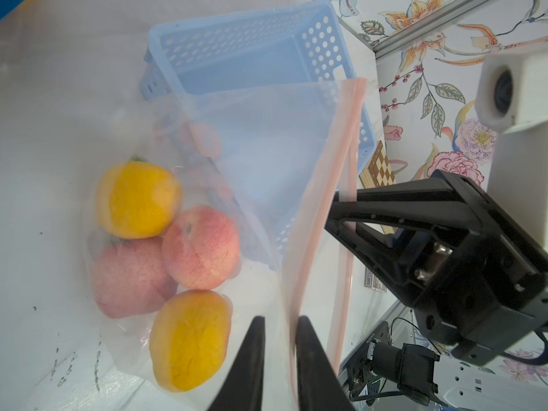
Between the spot at pixel (467, 186) and the spot at pixel (50, 147), which is further from where the shot was taken?
The spot at pixel (50, 147).
How far away from the viewer does the spot at pixel (445, 146) sit? (Unit: millimetres) Roughly is fine.
644 mm.
Quick one: depth of the spot at pixel (490, 328)? (Unit: millimetres) Roughly is fine.
105 mm.
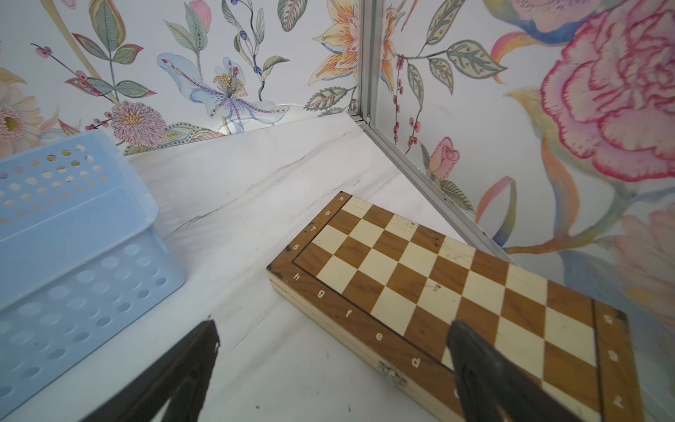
Between the spot at pixel (222, 310) and the spot at pixel (384, 27), which is further from where the shot was taken?
The spot at pixel (384, 27).
How far away from the viewer does the spot at pixel (423, 366) sit? (Unit: millimetres) Roughly is fine.
151 mm.
Quick one: depth of the spot at pixel (107, 226)? (Unit: millimetres) Roughly is fine.
292 mm.
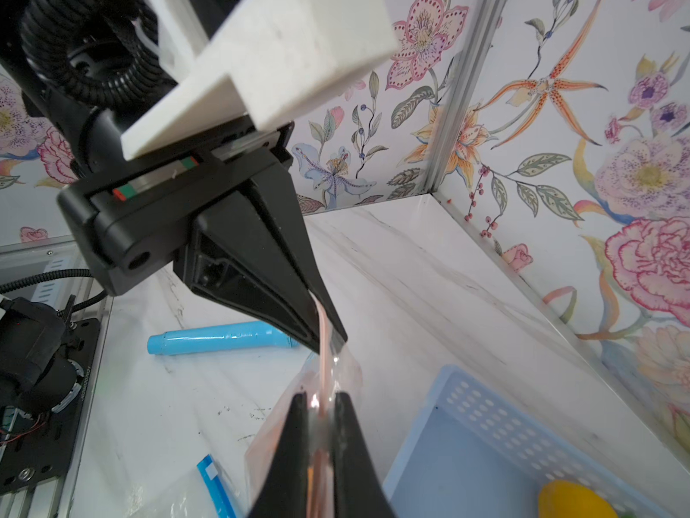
Between the spot at pixel (344, 128) and the spot at pixel (601, 168), which is further from where the shot was taken?
The spot at pixel (344, 128).
How far away from the viewer does the spot at pixel (569, 132) sit? (Unit: millimetres) Roughly is fine.
486 mm.
Quick one: depth of the spot at pixel (347, 407)? (Unit: millimetres) Roughly is fine.
87 mm.
